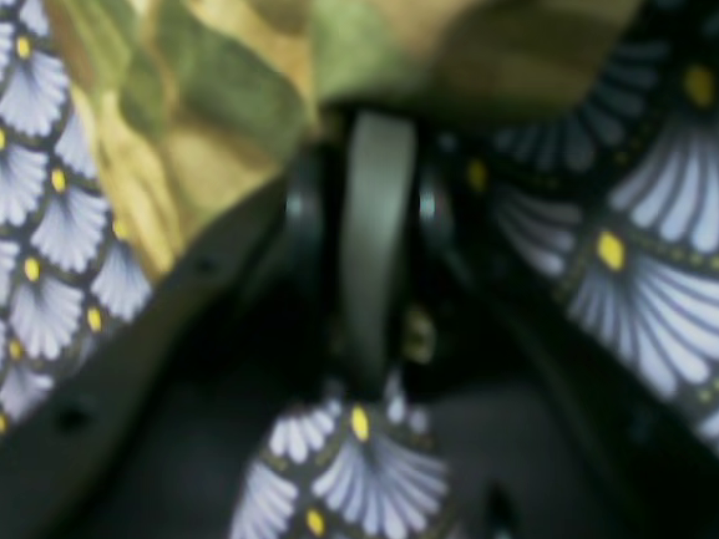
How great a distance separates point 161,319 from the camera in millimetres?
77

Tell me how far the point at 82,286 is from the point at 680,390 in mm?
168

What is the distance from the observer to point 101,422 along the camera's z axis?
63mm

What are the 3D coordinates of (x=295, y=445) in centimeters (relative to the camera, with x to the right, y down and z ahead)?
(-1.6, 4.4, 17.5)

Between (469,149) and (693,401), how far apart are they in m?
0.060

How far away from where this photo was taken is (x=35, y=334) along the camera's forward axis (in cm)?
22.5

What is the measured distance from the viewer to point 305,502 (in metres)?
0.175

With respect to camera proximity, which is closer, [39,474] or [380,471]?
[39,474]

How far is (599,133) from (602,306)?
3.1 centimetres

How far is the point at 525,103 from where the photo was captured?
0.103 m

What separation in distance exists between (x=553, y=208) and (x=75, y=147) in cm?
14.8

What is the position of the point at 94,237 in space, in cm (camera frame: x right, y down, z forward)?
(-8.0, -1.0, 20.3)

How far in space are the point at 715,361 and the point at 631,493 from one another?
0.069 meters

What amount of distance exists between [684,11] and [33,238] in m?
0.198

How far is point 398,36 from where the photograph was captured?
0.308 ft

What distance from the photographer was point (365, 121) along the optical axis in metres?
0.100

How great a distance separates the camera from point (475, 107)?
0.334ft

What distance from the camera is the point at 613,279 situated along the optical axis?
0.123 m

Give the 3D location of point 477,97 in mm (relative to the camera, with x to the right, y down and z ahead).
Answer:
(18, -26, 100)
